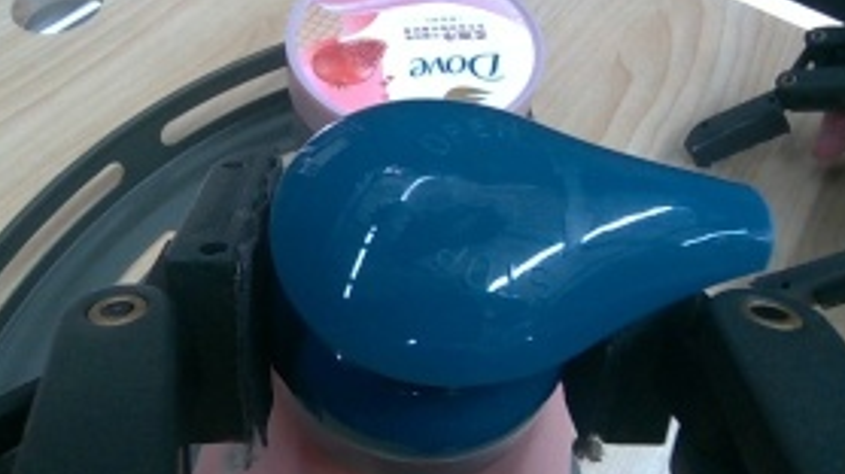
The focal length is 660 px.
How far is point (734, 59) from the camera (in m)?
0.349
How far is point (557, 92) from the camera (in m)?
0.331
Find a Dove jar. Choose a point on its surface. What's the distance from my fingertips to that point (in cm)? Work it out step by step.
Where the fingertips would meet: pixel (399, 223), depth ≈ 11.4 cm
Dove jar: pixel (414, 50), depth ≈ 24.3 cm
Forward = object depth - fingertip depth = 24.3 - 11.4 = 12.9 cm
Right of the fingertips ≈ 1.7 cm
Down from the fingertips ≈ -5.5 cm
Straight-line distance = √(forward² + right² + down²) = √(12.9² + 1.7² + (-5.5)²) = 14.1 cm
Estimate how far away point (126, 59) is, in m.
0.340
